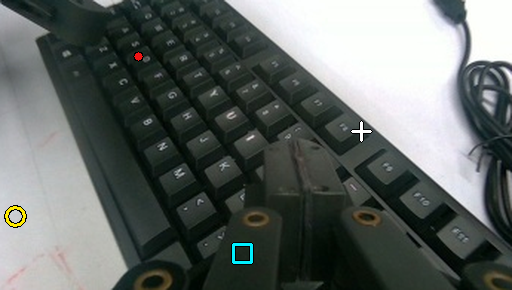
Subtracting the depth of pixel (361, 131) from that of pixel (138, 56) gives 4.6cm.
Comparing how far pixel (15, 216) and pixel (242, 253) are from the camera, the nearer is pixel (242, 253).
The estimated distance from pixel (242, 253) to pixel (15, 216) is 16.1cm.
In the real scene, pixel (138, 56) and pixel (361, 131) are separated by 13.9cm, point to point.
